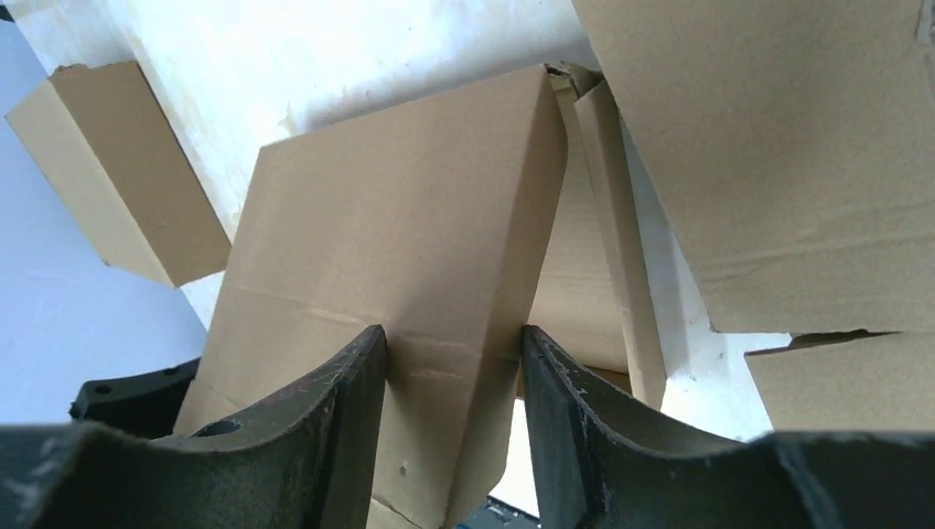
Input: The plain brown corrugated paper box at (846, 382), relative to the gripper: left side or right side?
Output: Right.
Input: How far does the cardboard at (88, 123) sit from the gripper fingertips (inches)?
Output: 14.9 inches.
